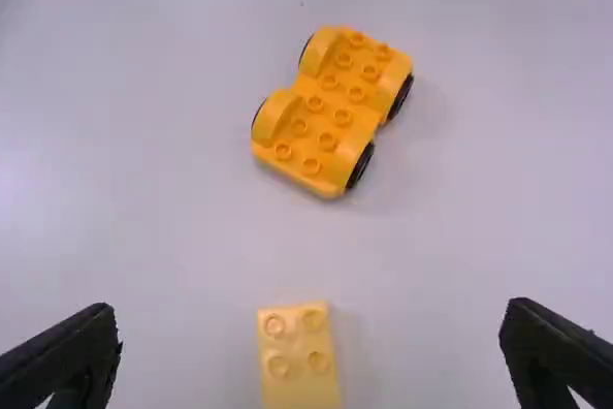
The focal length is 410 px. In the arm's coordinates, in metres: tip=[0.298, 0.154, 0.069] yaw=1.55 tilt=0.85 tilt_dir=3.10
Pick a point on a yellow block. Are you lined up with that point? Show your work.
Yellow block: at (299, 363)
Spot straight below the gripper: (308, 334)
Gap right in the image: about -0.004 m
Gap up in the image: about -0.012 m
Image right, in the arm's axes = (cos(yaw), sin(yaw)) = (cos(1.55), sin(1.55)) = (0.021, 1.000)
Image up, in the arm's axes = (-sin(yaw), cos(yaw)) = (-1.000, 0.021)
Move = gap right * image right + gap up * image up = -0.004 * (0.021, 1.000) + (-0.012) * (-1.000, 0.021) = (0.012, -0.004) m
New position = tip + move = (0.298, 0.154) + (0.012, -0.004) = (0.310, 0.150) m
Length of the move = sqrt(0.012^2 + (-0.004)^2) = 0.013 m
Lined up (within 0.02 m)? 0.013 < 0.02, so yes
